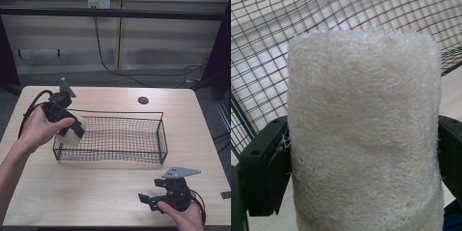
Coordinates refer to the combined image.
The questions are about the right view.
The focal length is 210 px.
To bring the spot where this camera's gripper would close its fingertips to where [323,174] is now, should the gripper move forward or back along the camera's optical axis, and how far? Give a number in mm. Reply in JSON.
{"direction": "back", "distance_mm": 41}

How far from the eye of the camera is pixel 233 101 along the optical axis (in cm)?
22.1

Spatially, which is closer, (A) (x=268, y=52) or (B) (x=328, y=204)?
(B) (x=328, y=204)

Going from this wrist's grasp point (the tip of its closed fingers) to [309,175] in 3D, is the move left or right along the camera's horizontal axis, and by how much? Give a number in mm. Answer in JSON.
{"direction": "left", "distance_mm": 21}

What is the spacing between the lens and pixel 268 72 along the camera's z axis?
0.23 metres

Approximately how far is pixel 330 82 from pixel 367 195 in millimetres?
40

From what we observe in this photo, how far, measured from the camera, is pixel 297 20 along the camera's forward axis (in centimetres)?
23.9

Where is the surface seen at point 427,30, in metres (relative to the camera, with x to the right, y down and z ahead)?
(0.112, -0.117, 0.288)

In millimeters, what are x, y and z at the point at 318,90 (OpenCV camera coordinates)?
(-9, -8, 67)

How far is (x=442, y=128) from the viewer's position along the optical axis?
8.6cm

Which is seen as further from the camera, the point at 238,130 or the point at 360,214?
the point at 238,130

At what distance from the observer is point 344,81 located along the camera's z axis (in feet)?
0.21

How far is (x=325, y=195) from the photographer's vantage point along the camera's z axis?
7.4cm

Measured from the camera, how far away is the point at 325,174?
0.07 metres

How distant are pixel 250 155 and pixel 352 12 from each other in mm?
241

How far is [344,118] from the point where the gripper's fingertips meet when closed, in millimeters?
47

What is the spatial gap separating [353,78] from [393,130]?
0.069 ft

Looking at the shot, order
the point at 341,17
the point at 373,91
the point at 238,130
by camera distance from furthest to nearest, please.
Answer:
1. the point at 341,17
2. the point at 238,130
3. the point at 373,91

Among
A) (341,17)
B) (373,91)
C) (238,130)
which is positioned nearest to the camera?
(373,91)

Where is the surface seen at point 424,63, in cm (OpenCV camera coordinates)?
(2.5, -1.7, 6.7)

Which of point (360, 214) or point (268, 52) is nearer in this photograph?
point (360, 214)

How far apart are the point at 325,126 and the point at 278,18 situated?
209 mm

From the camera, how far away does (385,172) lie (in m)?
0.07

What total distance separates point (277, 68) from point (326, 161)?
7.52 inches

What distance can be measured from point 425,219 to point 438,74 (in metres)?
0.05

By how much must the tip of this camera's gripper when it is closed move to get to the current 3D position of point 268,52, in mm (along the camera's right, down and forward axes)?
(-94, -78, 117)

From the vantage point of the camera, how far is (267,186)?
67mm
